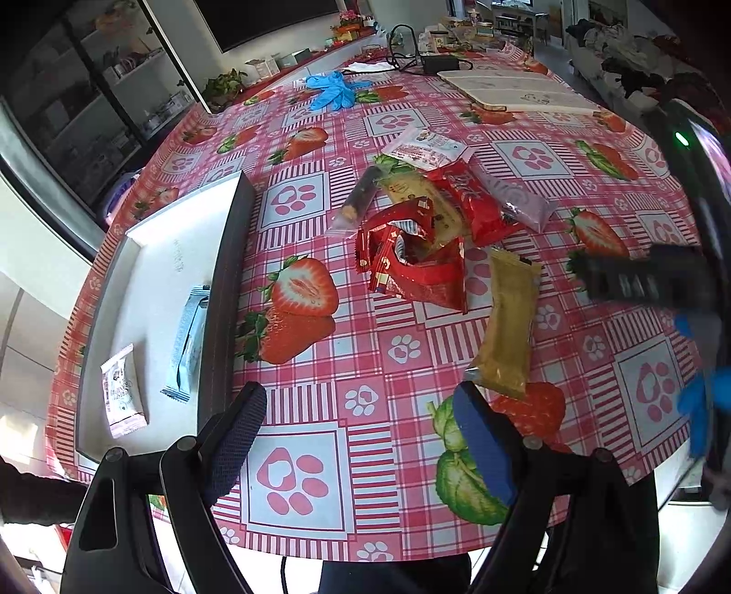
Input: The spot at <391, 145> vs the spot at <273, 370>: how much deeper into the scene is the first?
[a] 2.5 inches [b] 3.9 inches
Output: a
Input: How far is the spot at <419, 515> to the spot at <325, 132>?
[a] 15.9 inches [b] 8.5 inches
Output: a
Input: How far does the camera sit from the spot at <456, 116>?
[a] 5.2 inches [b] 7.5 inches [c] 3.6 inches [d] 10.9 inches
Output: d
